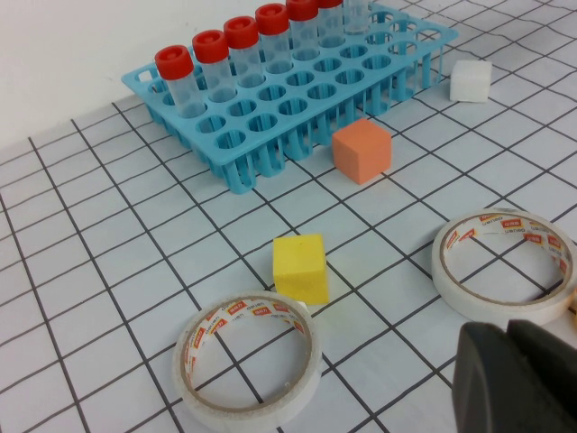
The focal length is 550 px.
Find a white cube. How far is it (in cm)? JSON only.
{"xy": [471, 74], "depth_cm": 51.6}
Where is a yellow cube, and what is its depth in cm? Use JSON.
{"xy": [299, 262], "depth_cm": 36.0}
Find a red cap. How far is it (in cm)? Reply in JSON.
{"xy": [209, 44], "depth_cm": 45.7}
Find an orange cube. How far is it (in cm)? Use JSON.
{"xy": [361, 144], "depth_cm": 44.6}
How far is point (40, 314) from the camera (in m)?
0.41
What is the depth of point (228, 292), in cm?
39.5
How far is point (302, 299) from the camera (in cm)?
37.1
